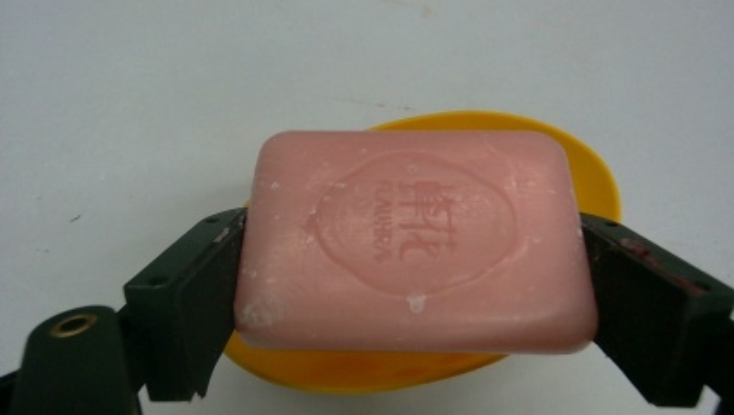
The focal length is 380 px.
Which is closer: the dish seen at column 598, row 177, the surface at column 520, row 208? the surface at column 520, row 208
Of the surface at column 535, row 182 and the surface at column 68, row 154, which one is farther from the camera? the surface at column 68, row 154
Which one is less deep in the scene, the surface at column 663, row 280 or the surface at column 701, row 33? the surface at column 663, row 280
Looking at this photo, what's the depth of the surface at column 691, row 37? 22.5 cm
